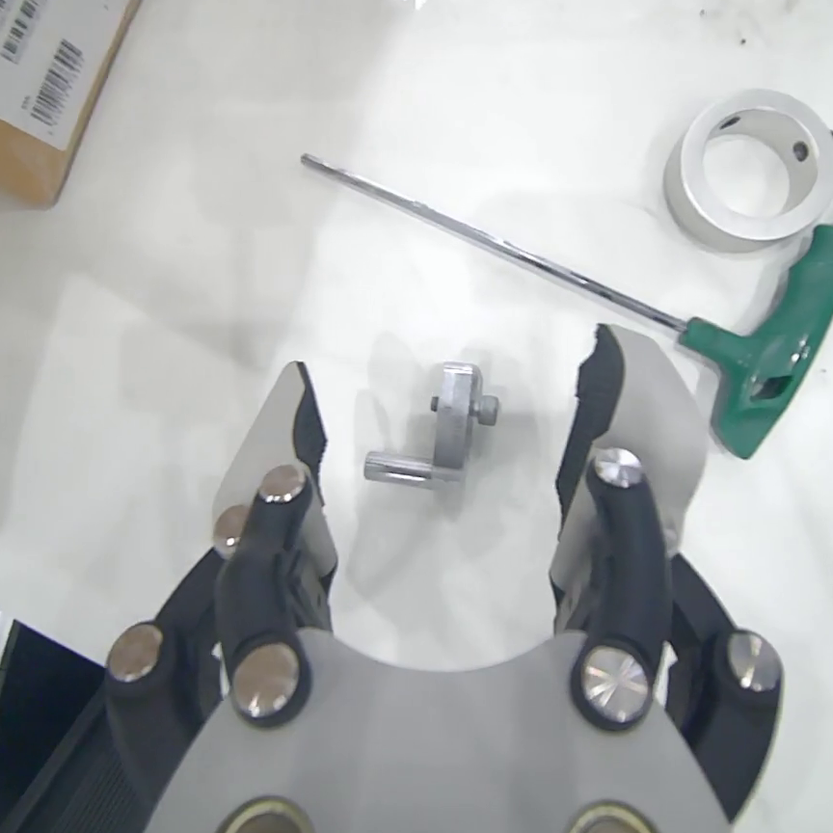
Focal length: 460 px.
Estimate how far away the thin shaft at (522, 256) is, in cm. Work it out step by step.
Real span ≈ 15.3 cm
Opposite edges: (300, 158), (686, 328)
Apparent span = sqrt((686 - 300)^2 + (328 - 158)^2) = 422 px
Distance from the camera = focal length * real span / apparent span = 460 * 15.3 / 422 = 16.7 cm
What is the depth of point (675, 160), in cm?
14.8
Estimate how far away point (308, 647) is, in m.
0.063
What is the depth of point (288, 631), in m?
0.064
